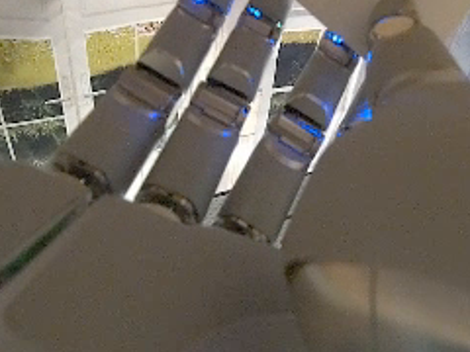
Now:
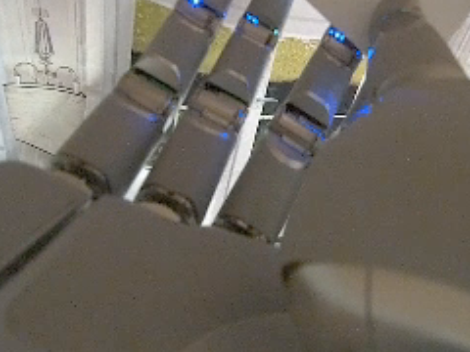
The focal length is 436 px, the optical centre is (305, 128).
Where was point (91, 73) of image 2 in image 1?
out of view
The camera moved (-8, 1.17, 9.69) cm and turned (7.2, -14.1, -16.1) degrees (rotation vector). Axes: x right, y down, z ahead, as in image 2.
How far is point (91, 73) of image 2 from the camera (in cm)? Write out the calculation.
Match in image 1: out of view, so can't triangulate
Depth by eye ≈ 61.0 cm
